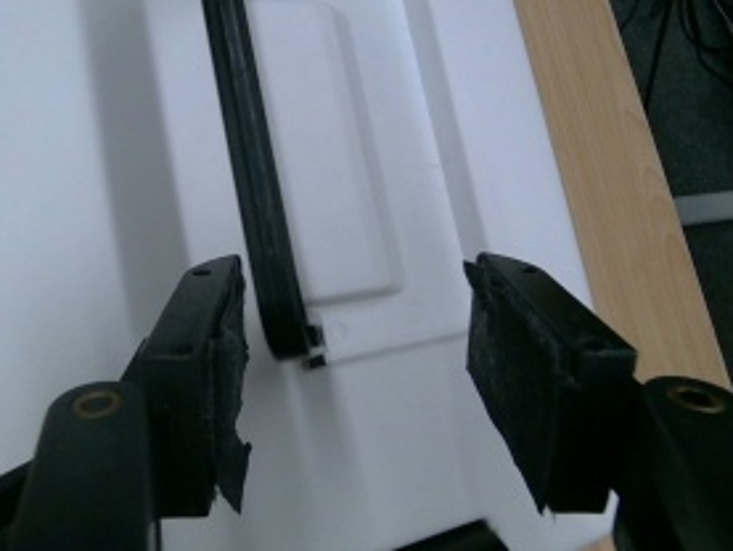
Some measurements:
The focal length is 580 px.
Query: Find the distance between point (599, 178) and point (1, 144). In centimeters, please. Round it.
Result: 34
Query: What's farther from the viewpoint: point (1, 144) or point (649, 157)?
Result: point (649, 157)
Query: I want to know how far point (599, 178) is from the camera. In centimeters, please. Round it.
Result: 38
Query: What distance separates point (19, 234) from the camera, in centimeters? Round it.
Result: 22
Query: Please determine whether point (599, 46) is closer to the camera than point (665, 83). Answer yes or no.
Result: yes
Query: Check whether the distance from the camera to point (602, 186) exceeds 20 cm. Answer yes or no.
Result: yes
Query: Please determine how far apart point (19, 234) and point (602, 186) are. In centimeters, please. Round it.
Result: 33
